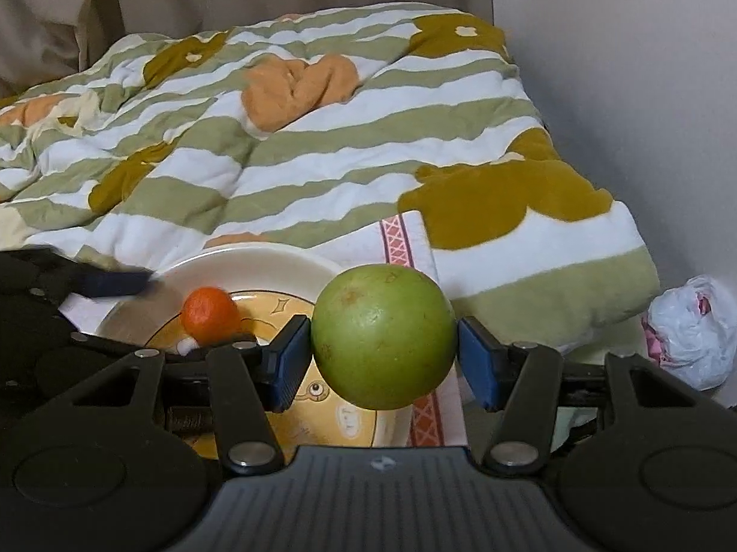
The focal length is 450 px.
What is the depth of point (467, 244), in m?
0.429
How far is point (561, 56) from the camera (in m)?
0.849
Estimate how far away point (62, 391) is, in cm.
11.6
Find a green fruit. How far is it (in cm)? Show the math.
Position in the image: (383, 324)
Edge pixels: (311, 337), (456, 337)
Apparent size = 456 − 311 = 145 px
Physical size ≈ 4.4 cm
Depth = focal length × physical size ÷ apparent size = 450 × 4.4 ÷ 145 = 13.7 cm
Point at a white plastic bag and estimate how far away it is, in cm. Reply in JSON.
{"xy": [692, 321], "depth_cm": 49.3}
